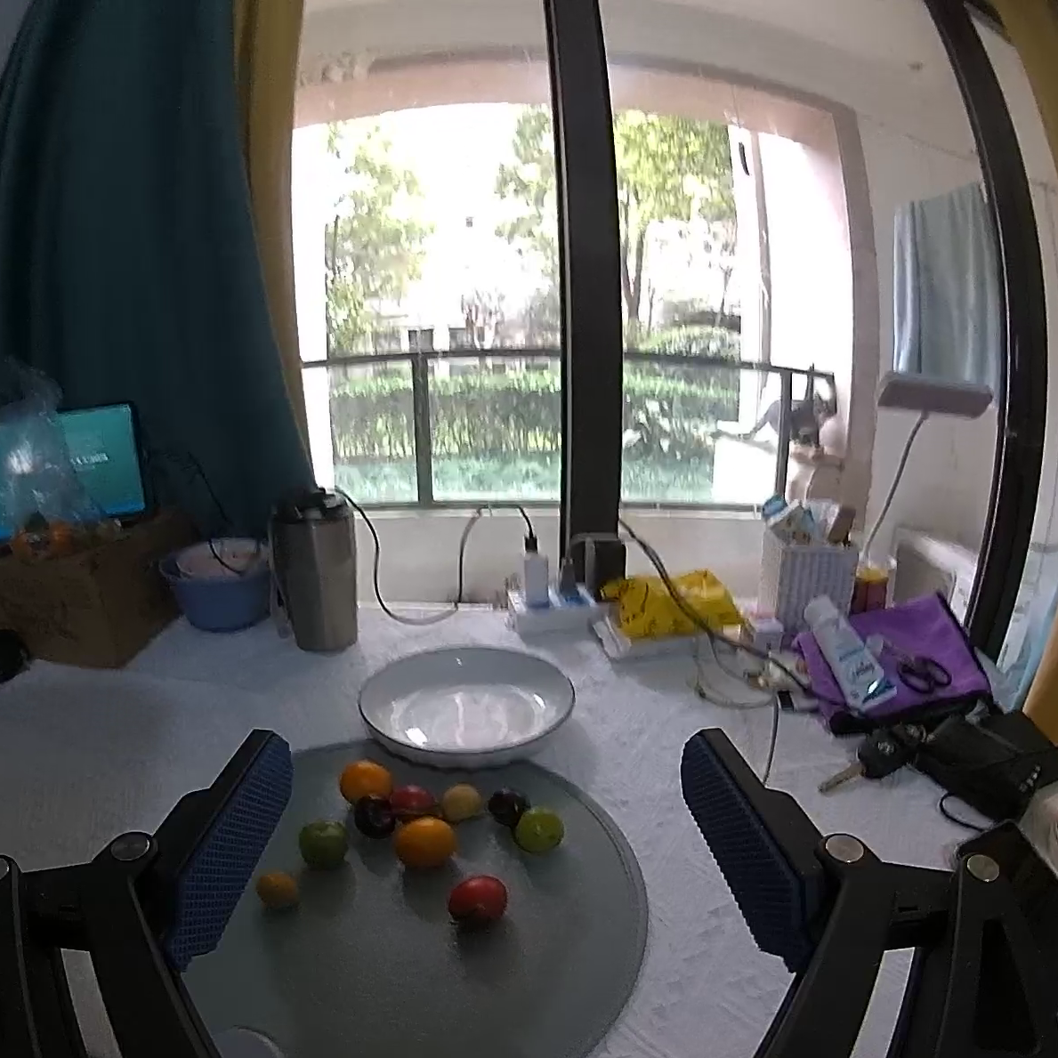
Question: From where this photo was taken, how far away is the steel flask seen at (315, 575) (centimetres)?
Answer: It's 55.5 centimetres away.

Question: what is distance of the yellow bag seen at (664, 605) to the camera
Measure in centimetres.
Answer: Estimated at 53.3 centimetres.

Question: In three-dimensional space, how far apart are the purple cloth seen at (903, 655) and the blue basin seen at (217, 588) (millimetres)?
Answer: Close to 728 millimetres.

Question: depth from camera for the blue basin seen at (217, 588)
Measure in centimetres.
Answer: Roughly 57.3 centimetres.

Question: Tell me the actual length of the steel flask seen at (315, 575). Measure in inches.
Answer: 7.0 inches end to end.

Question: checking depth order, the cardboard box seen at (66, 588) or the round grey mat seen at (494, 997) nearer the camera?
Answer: The round grey mat, by the look of it.

